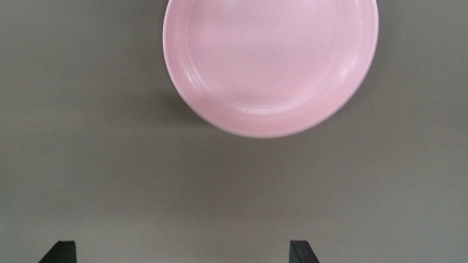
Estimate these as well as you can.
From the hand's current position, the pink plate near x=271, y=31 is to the right.
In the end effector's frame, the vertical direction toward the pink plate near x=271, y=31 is up.
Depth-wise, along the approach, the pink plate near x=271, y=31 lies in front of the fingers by 0.20m.
